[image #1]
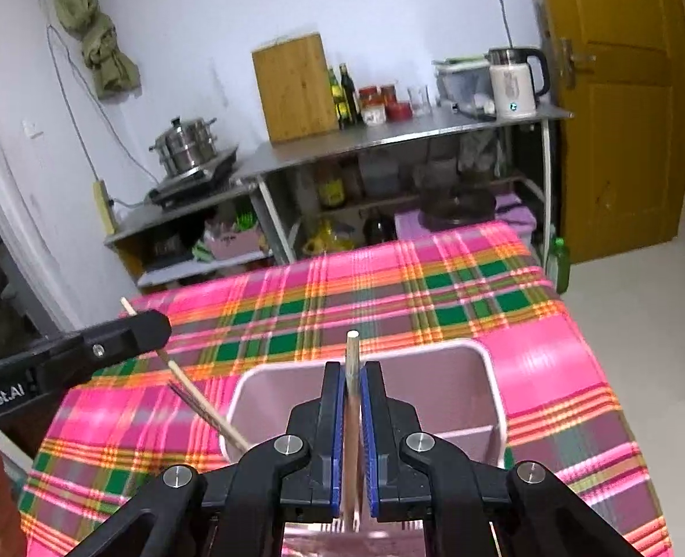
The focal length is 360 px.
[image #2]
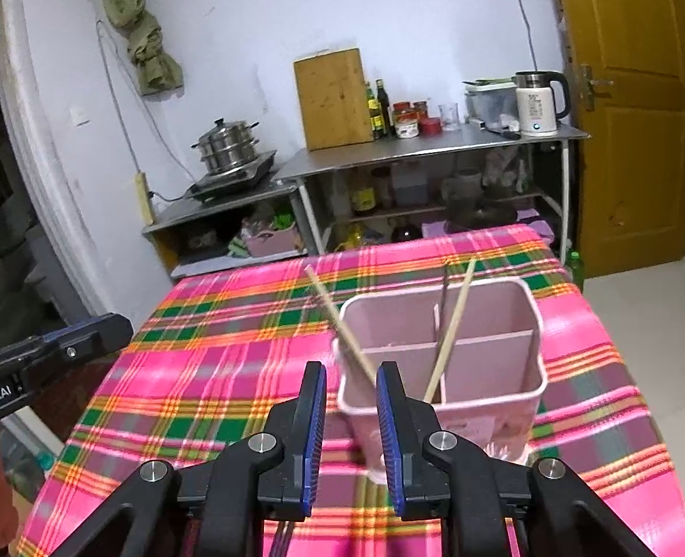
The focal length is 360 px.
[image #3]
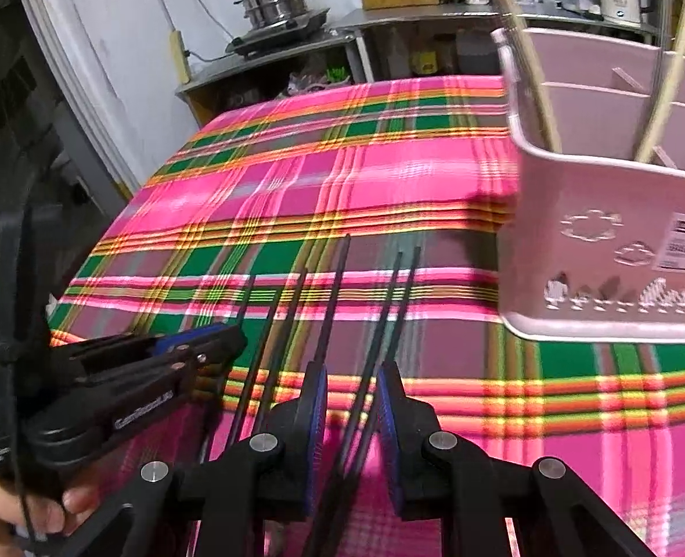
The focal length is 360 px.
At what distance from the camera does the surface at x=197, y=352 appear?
18.7 cm

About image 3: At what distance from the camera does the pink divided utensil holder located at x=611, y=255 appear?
12.4 cm

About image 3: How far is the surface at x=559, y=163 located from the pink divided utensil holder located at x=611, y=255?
5.6 cm

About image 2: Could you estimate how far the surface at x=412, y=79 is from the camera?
141.9 cm

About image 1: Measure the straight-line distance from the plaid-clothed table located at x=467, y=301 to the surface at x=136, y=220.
137.7 cm

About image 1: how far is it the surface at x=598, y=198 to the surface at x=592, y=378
132.6 cm

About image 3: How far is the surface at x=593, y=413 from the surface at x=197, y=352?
21.4 cm

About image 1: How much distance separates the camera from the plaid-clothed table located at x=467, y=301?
41.8 cm

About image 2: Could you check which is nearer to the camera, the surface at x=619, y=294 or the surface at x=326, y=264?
the surface at x=326, y=264

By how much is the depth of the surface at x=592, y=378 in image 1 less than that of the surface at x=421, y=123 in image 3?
9.4 cm

